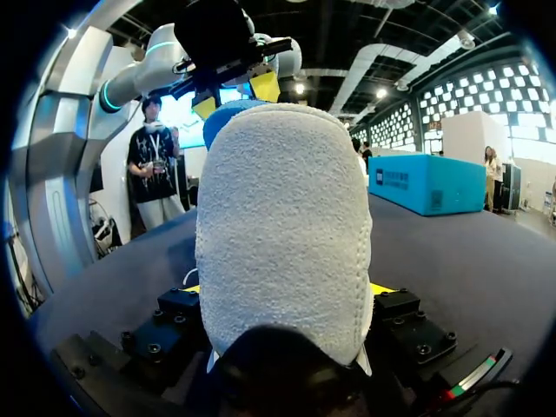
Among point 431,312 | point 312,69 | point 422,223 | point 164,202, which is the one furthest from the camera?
point 312,69

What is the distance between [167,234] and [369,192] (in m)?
0.675

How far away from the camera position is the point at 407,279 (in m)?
0.151

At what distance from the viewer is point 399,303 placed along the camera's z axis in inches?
2.42

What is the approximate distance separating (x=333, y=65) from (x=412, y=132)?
364.9 centimetres

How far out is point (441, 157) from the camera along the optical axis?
0.299 meters

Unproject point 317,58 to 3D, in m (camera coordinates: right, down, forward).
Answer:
(0.767, -4.354, 3.731)

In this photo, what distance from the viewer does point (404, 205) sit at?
42.0 centimetres

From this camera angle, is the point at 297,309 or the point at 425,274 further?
the point at 425,274

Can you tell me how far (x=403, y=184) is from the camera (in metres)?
0.419

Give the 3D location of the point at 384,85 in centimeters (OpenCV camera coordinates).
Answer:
(311.4, -423.2, 435.4)

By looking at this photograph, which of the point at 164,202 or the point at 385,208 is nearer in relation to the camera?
the point at 385,208

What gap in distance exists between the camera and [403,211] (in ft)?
1.265

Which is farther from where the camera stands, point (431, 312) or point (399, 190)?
point (399, 190)

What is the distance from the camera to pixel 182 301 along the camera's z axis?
0.064 meters

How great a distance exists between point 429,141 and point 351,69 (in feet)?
11.277

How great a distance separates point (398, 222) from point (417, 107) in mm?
7002

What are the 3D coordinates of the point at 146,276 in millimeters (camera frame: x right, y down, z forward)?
(-178, 78, 165)

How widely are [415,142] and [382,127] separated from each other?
1538mm

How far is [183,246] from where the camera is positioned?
0.258 meters

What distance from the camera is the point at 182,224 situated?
0.378 m

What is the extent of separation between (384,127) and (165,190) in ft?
24.331

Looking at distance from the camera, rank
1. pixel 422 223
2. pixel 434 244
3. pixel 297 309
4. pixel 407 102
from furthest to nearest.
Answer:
pixel 407 102 → pixel 422 223 → pixel 434 244 → pixel 297 309
